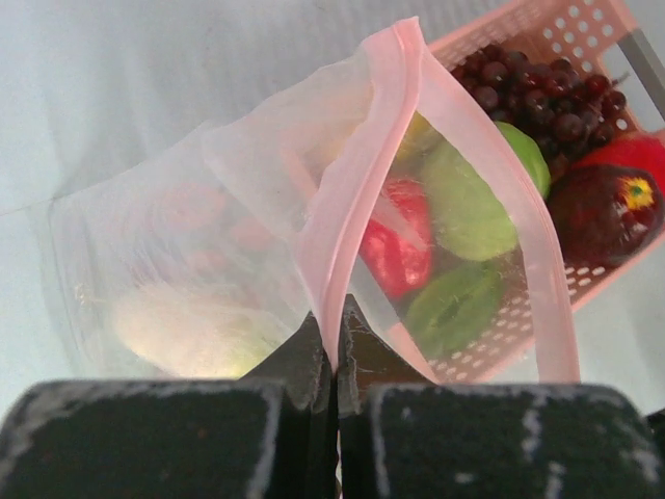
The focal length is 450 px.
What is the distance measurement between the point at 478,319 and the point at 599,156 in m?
0.162

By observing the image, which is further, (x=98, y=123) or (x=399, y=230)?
(x=98, y=123)

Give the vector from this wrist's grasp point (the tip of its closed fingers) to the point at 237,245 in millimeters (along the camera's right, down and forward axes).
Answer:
(-68, -22, 166)

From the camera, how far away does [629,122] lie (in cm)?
37.2

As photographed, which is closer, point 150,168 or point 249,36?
point 150,168

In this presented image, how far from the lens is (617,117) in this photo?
0.378 m

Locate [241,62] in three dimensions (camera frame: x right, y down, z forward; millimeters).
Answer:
(-74, -152, 365)

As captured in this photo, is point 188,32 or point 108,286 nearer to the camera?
point 108,286

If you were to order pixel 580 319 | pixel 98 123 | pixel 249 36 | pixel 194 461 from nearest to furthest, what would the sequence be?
1. pixel 194 461
2. pixel 98 123
3. pixel 249 36
4. pixel 580 319

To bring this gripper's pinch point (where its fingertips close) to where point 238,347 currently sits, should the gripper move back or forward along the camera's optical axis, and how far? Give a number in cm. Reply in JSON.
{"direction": "forward", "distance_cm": 15.8}

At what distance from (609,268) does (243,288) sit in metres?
0.263

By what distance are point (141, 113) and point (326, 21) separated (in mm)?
173

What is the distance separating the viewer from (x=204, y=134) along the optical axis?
0.352 metres

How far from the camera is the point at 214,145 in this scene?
1.129ft

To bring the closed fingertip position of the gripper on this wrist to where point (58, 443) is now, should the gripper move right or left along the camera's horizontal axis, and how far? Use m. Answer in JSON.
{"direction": "left", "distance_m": 0.021}

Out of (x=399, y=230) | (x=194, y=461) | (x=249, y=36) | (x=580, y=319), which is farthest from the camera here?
(x=580, y=319)

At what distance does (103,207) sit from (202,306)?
0.351 ft

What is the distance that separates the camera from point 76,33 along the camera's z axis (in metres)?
0.344

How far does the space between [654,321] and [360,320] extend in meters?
0.422

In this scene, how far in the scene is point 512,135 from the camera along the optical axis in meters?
0.302

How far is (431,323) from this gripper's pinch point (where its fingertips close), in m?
0.189

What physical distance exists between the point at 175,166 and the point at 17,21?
0.160 meters

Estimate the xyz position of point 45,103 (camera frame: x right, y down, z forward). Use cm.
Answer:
(-21.4, -10.9, 33.5)

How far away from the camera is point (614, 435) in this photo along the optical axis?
0.103 feet

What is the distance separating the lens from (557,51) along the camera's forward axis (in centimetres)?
39.3

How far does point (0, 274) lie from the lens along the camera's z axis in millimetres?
318

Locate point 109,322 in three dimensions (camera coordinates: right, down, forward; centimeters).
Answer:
(-15.9, 5.2, 32.1)
